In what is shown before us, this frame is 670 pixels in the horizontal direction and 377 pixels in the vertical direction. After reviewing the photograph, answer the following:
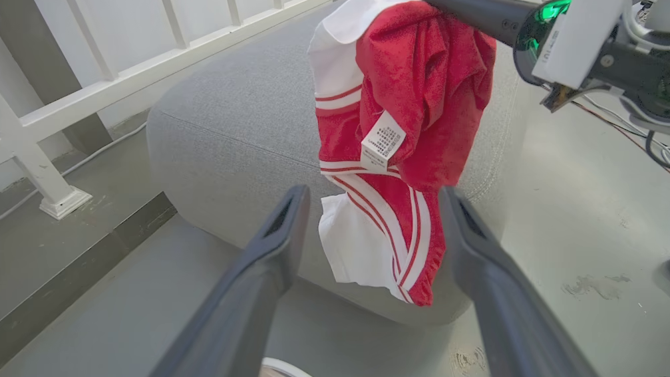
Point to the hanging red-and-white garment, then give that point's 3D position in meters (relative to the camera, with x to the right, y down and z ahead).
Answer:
(430, 82), at (0.064, -0.071, 0.210)

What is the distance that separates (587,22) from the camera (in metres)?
0.13

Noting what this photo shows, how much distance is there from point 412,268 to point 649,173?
974 millimetres

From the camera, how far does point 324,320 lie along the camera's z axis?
572 mm

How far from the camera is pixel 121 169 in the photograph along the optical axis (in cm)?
76.5

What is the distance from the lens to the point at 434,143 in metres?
0.23

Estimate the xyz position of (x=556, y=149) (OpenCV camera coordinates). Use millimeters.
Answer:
(664, -118, 908)

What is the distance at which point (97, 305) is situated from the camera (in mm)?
607

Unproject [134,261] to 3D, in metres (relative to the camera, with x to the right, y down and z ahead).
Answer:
(-0.395, 0.144, 0.672)

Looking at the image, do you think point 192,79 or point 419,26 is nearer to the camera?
point 419,26

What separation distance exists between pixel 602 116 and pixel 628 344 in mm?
864

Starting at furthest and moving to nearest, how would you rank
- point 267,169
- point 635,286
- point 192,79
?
point 635,286 → point 192,79 → point 267,169

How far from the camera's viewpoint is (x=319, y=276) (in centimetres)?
47.1

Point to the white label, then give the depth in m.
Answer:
[383,142], 0.218 m

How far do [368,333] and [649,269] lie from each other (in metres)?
0.61

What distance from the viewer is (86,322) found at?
0.58m

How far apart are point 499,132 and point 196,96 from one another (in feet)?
1.39

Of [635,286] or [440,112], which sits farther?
[635,286]

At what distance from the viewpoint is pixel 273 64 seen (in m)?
0.50
